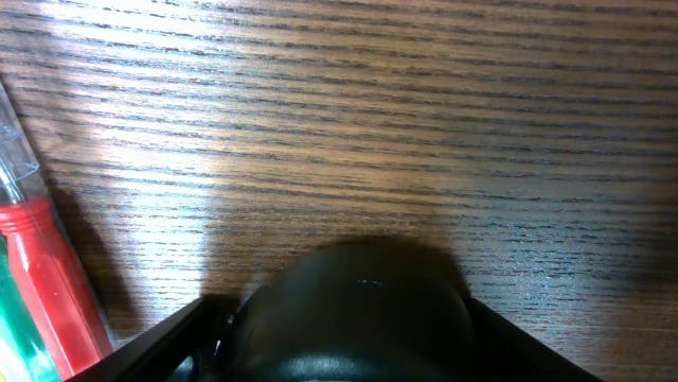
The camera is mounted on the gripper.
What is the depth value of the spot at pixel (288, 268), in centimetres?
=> 8.7 centimetres or so.
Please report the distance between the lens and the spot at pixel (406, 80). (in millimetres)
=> Its depth is about 72 millimetres.
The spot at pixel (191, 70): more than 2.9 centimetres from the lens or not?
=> yep
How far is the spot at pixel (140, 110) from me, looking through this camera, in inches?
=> Looks like 2.9 inches.
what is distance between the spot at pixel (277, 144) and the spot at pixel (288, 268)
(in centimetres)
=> 3.2 centimetres or so.
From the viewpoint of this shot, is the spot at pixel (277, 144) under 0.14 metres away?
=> yep
